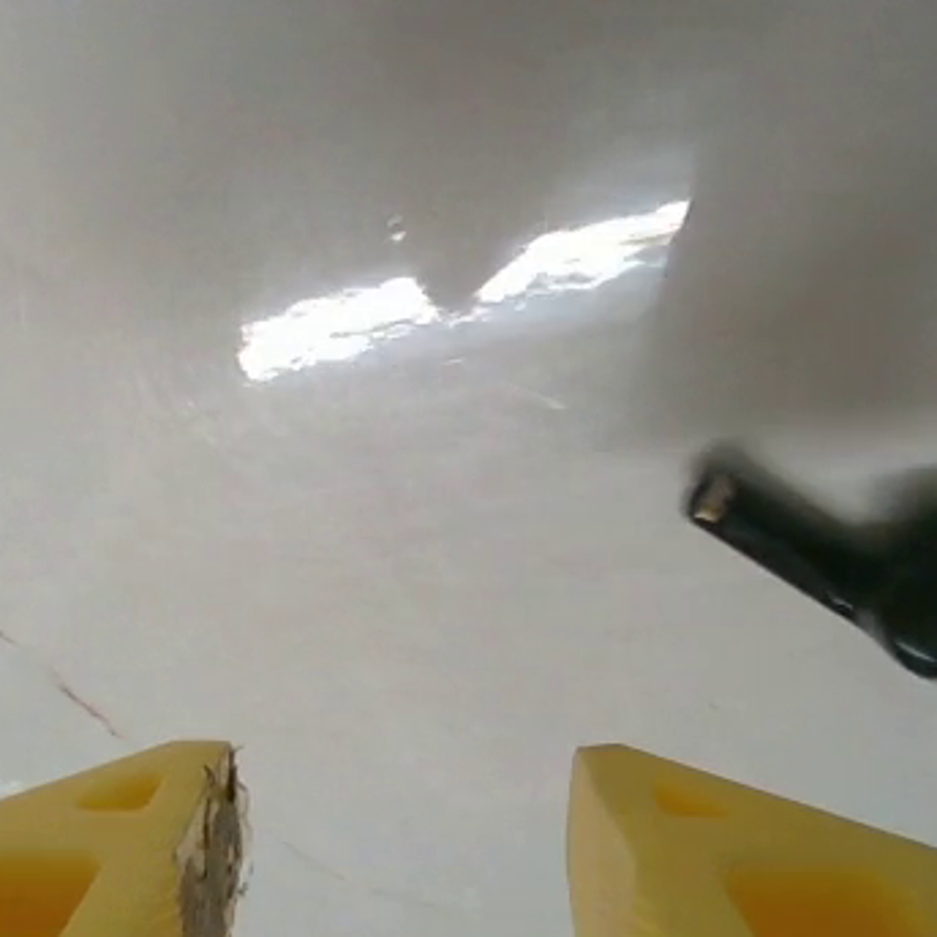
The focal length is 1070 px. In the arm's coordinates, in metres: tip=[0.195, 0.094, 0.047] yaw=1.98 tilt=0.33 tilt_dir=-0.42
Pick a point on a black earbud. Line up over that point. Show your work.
Black earbud: at (930, 578)
Spot straight below the gripper: (482, 509)
Error right in the image ≈ 0.044 m
Error up in the image ≈ 0.008 m, after correcting for the viewing angle (in raw pixels, the point is below the landing spot)
Image right, in the arm's axes = (cos(yaw), sin(yaw)) = (cos(1.98), sin(1.98)) = (-0.398, 0.917)
Image up, in the arm's axes = (-sin(yaw), cos(yaw)) = (-0.917, -0.398)
Move = error right × image right + error up × image up = 0.044 × (-0.398, 0.917) + 0.008 × (-0.917, -0.398) = (-0.025, 0.037) m
New position = tip + move = (0.195, 0.094) + (-0.025, 0.037) = (0.170, 0.131) m
Distance to move = √((-0.025)² + 0.037²) = 0.045 m
Lined up to begin with (within 0.02 m)? 0.045 ≥ 0.02, so no
